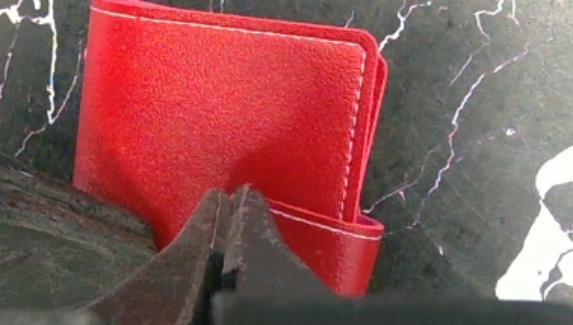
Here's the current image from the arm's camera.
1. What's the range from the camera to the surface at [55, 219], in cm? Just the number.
14.1
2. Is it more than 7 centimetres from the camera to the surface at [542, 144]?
yes
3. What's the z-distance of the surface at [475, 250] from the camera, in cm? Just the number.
16.3
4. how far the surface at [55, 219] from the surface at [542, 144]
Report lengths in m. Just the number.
0.111
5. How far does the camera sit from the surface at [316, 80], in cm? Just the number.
14.3
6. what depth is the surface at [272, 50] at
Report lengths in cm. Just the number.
14.3
